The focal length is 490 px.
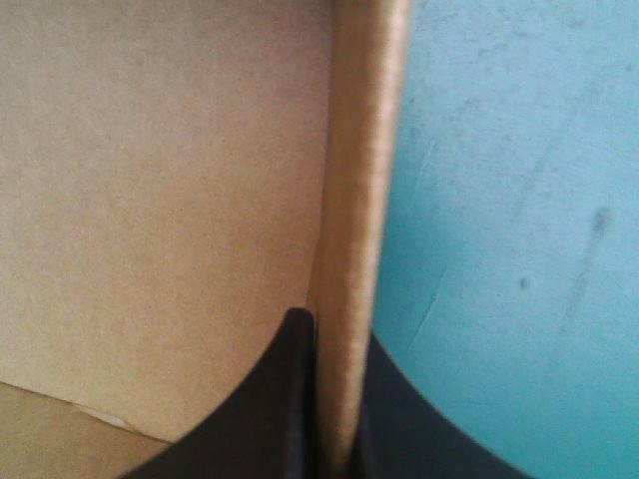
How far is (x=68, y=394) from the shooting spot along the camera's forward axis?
0.230 metres

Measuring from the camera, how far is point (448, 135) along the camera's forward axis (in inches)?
7.90

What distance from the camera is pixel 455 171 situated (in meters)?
0.202

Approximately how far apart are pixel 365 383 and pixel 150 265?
15.6 cm

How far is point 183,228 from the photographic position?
0.705ft

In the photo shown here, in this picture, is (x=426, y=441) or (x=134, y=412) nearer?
(x=426, y=441)

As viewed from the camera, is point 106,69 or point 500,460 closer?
point 500,460

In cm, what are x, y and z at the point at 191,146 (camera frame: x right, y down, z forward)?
(-5.4, -3.0, 21.0)

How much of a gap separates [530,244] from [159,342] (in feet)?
0.540

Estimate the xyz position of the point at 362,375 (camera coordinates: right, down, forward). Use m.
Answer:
(0.008, 0.028, 0.088)

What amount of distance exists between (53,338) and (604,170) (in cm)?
24.7

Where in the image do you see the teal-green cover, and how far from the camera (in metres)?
[499,200], 0.201 metres

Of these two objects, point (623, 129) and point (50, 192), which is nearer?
point (623, 129)

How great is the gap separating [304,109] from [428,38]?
57mm

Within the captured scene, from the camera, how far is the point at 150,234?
217 millimetres

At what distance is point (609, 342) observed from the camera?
201 mm

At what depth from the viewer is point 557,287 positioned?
0.202 metres

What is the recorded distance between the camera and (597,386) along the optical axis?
8.04 inches
